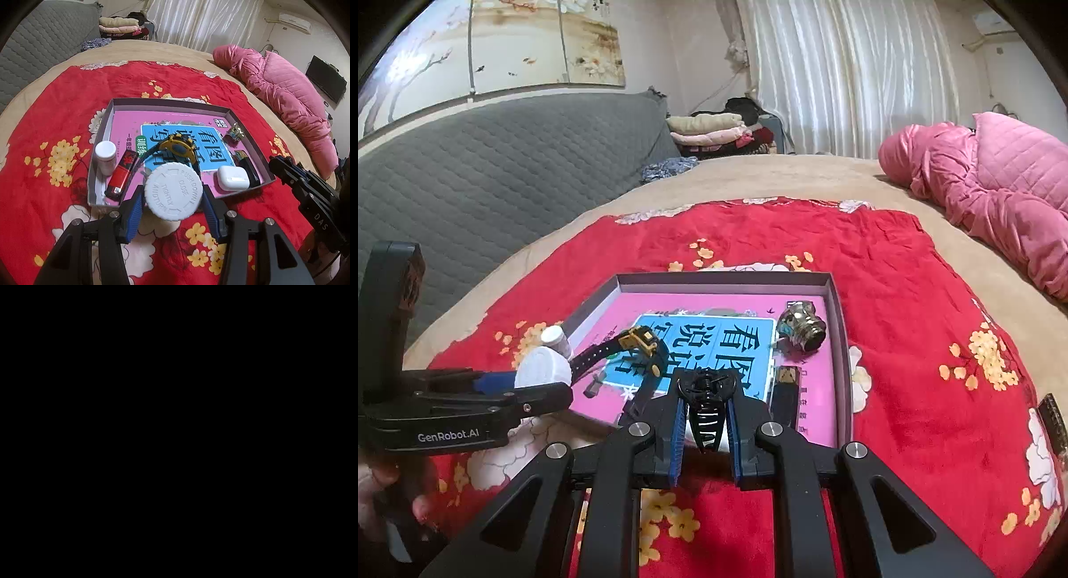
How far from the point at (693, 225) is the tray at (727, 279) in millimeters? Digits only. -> 246
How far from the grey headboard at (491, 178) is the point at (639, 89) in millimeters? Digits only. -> 1551
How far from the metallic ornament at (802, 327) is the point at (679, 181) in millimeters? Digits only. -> 1031
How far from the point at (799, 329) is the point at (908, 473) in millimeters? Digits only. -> 157
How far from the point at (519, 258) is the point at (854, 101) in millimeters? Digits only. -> 2794
